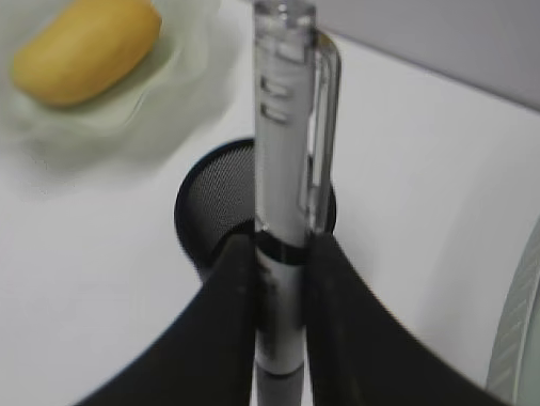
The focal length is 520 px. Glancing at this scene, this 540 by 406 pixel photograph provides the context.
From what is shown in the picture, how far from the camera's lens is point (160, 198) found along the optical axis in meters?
0.37

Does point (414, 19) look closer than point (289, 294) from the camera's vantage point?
No

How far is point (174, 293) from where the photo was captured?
0.34 metres

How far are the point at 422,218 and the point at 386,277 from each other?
0.05m

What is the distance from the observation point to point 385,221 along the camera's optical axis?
0.36 m

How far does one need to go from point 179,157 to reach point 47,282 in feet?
0.39

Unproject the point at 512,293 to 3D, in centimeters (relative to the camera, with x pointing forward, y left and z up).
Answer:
(29.7, -13.7, -5.1)

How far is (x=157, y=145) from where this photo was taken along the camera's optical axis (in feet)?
1.28

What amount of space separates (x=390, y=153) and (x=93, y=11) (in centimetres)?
24.8

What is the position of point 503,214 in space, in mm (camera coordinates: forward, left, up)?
(355, -159, -8)

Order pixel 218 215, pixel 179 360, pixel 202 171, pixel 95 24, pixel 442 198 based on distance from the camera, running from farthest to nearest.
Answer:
pixel 95 24 → pixel 442 198 → pixel 218 215 → pixel 202 171 → pixel 179 360

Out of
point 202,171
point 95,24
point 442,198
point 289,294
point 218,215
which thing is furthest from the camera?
point 95,24

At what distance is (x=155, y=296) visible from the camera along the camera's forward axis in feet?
1.13

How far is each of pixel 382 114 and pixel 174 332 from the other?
339mm

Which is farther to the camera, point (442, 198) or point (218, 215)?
point (442, 198)

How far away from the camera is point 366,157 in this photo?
379mm

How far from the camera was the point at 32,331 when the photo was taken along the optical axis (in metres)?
0.34

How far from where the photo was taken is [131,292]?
1.132ft

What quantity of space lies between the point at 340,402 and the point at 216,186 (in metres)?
0.23

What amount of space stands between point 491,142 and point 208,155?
221 mm

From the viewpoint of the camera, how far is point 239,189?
0.31 meters

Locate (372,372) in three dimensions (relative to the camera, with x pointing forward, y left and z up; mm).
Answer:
(71, -14, -22)

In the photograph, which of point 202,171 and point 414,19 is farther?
point 414,19
